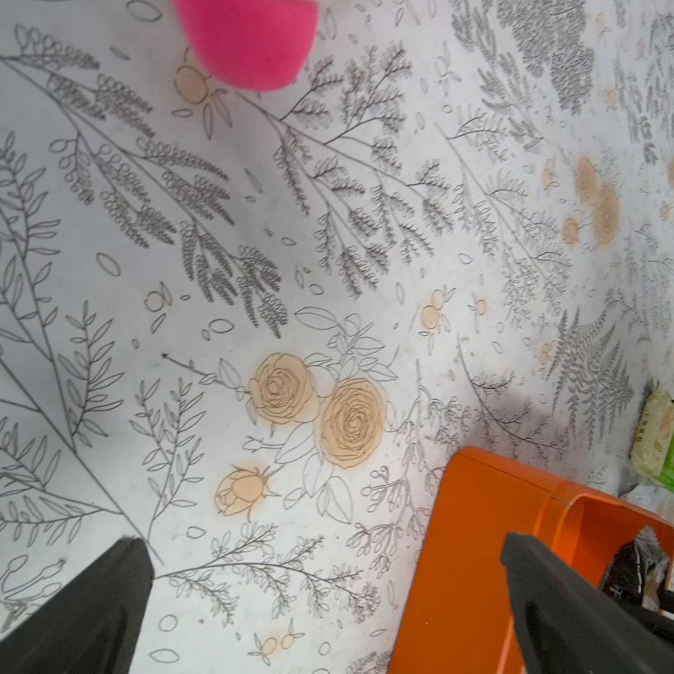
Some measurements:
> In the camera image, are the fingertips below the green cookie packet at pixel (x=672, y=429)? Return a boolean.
True.
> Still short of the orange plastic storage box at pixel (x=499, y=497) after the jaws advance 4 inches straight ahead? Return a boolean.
false
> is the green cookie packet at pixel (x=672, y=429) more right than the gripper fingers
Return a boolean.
true
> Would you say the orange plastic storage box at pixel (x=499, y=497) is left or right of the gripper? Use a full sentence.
Relative to the end effector, the orange plastic storage box at pixel (x=499, y=497) falls on the right.
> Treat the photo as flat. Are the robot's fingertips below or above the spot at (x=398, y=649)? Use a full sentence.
In the photo, the robot's fingertips are above the spot at (x=398, y=649).
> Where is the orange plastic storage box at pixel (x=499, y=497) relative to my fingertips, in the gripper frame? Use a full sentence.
It's 8.9 centimeters right, 6.2 centimeters down and 6.9 centimeters forward in the gripper's frame.
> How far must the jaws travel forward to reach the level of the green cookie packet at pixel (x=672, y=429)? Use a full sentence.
The approach-axis offset between the TCP and the green cookie packet at pixel (x=672, y=429) is 22.8 centimeters.
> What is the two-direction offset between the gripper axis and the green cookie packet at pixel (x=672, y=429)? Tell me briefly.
You'd move 34.6 centimeters right and 15.5 centimeters down.
